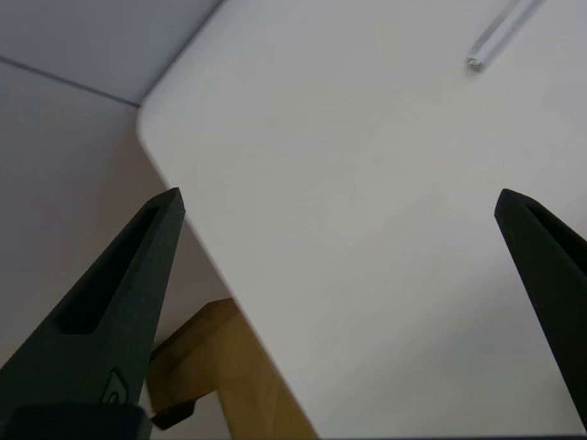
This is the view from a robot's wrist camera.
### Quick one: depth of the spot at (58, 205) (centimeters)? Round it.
39 cm

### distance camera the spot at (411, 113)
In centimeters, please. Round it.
25 cm

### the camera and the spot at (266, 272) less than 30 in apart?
Yes

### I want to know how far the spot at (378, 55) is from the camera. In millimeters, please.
261 mm

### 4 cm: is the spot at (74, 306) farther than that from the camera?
Yes

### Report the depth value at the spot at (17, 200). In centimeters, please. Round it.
35 cm

